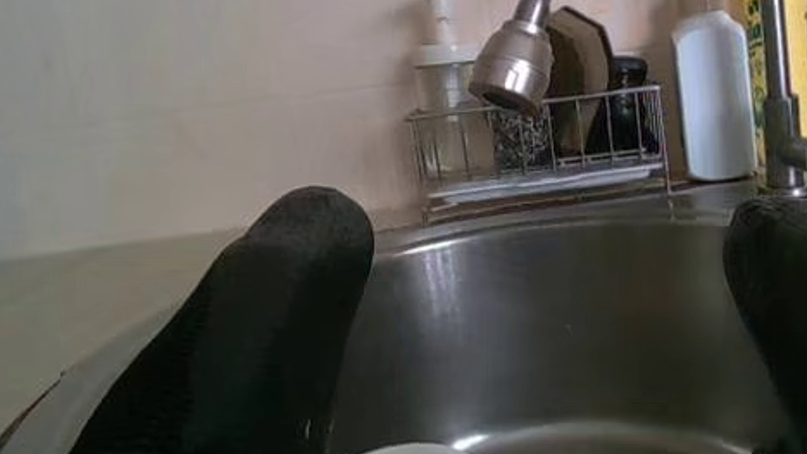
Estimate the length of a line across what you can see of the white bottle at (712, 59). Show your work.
True size ≈ 5.3 cm
Opposite edges: (677, 63), (747, 56)
Size in pixels = √((747 − 677)² + (63 − 56)²) = 70 px
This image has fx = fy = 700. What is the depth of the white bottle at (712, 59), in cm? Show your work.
Depth = focal length × true size / size in pixels = 700 × 5.3 / 70 = 53.0 cm
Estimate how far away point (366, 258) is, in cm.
9.8
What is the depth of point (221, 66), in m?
0.604
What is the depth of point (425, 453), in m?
0.455
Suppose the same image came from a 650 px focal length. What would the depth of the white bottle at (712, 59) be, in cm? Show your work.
Depth = focal length × true size / size in pixels = 650 × 5.3 / 70 = 49.2 cm
